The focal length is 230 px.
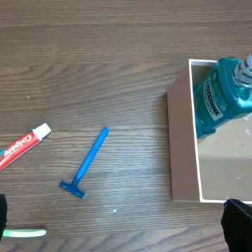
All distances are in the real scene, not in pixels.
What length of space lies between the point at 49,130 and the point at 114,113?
0.362 feet

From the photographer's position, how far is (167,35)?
0.45 meters

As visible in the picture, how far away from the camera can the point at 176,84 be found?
1.172ft

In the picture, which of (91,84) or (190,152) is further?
(91,84)

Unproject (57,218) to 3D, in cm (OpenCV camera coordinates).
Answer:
(-10.1, 13.5, 32.7)

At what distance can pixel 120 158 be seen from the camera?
1.200ft

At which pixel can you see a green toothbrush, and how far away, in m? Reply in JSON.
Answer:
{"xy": [23, 233], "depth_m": 0.307}

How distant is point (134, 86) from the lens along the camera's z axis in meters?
0.41

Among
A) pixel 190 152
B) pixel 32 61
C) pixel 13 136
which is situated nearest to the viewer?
pixel 190 152

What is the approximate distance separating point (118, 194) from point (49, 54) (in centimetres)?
27.3

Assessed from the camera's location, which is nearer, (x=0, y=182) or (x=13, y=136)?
(x=0, y=182)

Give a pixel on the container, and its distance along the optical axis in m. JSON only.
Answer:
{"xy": [182, 150], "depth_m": 0.317}

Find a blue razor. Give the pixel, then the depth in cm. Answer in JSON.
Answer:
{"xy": [86, 164], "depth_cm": 34.2}

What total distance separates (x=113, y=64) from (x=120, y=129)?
12.5 centimetres

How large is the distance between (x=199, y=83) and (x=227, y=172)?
0.502ft

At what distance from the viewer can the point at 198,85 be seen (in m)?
0.36

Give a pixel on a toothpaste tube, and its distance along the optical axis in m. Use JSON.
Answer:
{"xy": [6, 159], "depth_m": 0.328}

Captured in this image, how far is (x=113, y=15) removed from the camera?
45.0cm

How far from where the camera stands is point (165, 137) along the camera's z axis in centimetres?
38.6

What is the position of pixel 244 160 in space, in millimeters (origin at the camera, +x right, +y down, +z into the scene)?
(199, 58, 391)

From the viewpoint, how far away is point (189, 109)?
301mm
